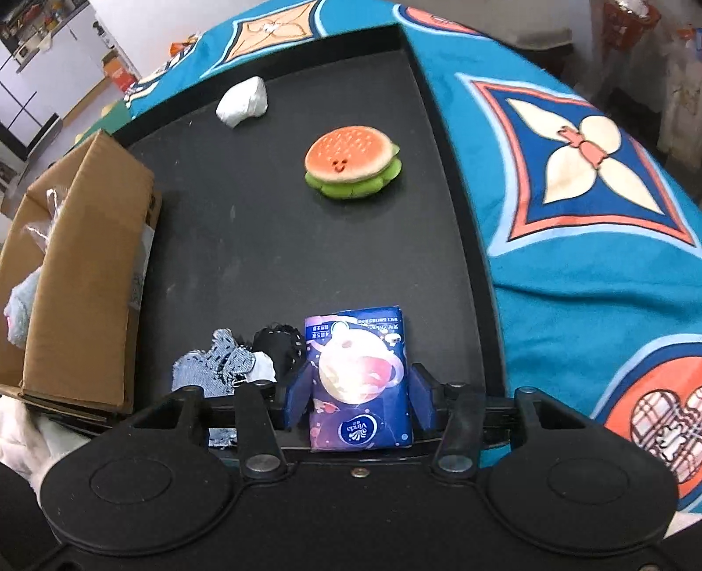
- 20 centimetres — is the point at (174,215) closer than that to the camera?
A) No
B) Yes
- A
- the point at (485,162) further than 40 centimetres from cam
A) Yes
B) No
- B
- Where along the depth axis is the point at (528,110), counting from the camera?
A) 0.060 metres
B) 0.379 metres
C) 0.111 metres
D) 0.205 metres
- D
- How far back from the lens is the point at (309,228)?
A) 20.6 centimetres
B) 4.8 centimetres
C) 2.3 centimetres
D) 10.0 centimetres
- A
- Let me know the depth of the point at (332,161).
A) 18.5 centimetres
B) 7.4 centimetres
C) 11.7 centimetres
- A
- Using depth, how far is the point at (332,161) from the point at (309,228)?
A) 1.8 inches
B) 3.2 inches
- A
